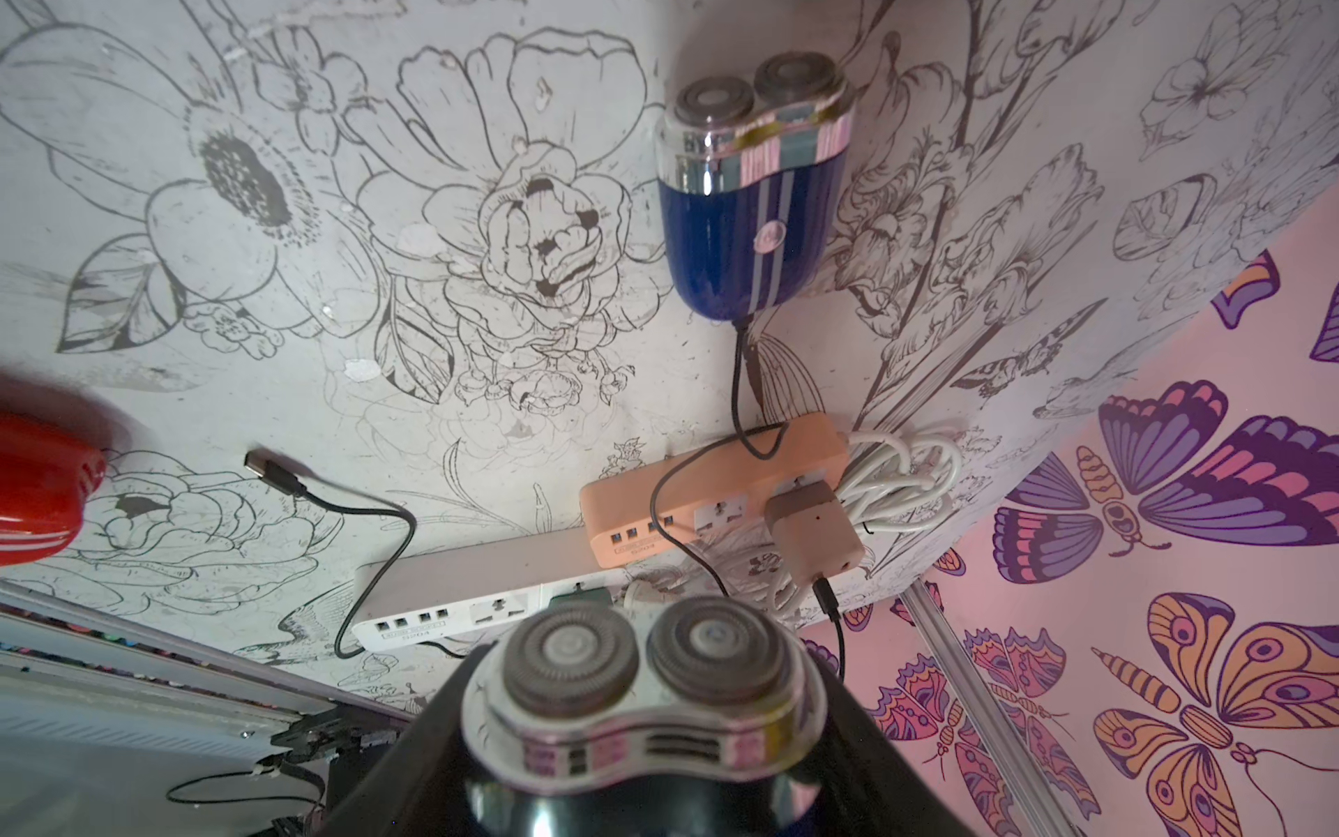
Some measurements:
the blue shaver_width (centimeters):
5
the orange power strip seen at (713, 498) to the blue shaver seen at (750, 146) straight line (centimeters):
18
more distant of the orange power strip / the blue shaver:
orange power strip
